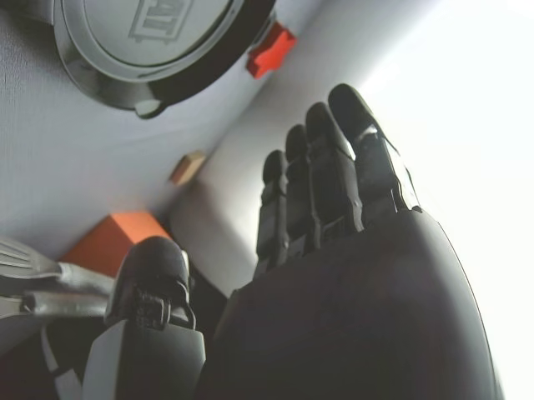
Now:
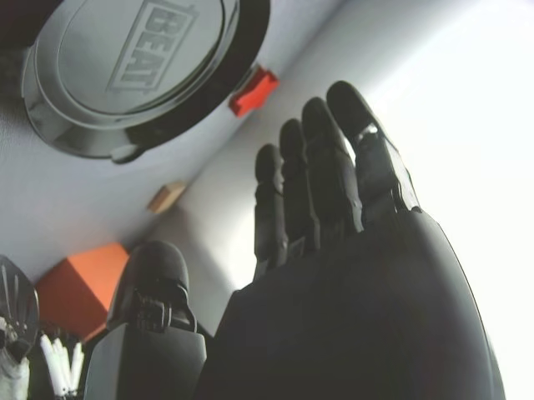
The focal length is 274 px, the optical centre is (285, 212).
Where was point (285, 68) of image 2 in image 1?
[303, 25]
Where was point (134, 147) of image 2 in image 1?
[157, 103]
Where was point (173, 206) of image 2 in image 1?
[194, 179]
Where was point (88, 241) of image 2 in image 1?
[116, 209]
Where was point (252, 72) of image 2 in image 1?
[269, 26]
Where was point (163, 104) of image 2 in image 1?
[184, 58]
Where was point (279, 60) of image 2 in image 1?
[296, 15]
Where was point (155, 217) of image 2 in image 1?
[177, 190]
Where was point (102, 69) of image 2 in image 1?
[125, 12]
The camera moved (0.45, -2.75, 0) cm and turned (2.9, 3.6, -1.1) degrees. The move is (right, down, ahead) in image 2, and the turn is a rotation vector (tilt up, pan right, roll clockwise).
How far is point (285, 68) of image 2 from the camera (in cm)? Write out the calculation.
Same point in image 1: (303, 25)
Lens distortion: small
With the camera's turn undone = (303, 25) rotated by (-2.9, -3.6, 1.1) degrees = (289, 45)
Parallax in y = 45 - 68 = -23 px
Pixels from centre = 45 - 212 = -167 px
Depth = (focal length * move down - pixels from centre * move ahead) / parallax = (274 * (-2.75) - (-167) * 0) / (-23) = (-753.5 - 0) / (-23) = -753.5 / (-23) = 32.8 cm
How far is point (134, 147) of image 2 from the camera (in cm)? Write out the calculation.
Same point in image 1: (157, 103)
Lens distortion: small
With the camera's turn undone = (157, 103) rotated by (-2.9, -3.6, 1.1) degrees = (140, 113)
Parallax in y = 113 - 147 = -34 px
Pixels from centre = 113 - 212 = -99 px
Depth = (focal length * move down - pixels from centre * move ahead) / parallax = (274 * (-2.75) - (-99) * 0) / (-34) = (-753.5 - 0) / (-34) = -753.5 / (-34) = 22.2 cm
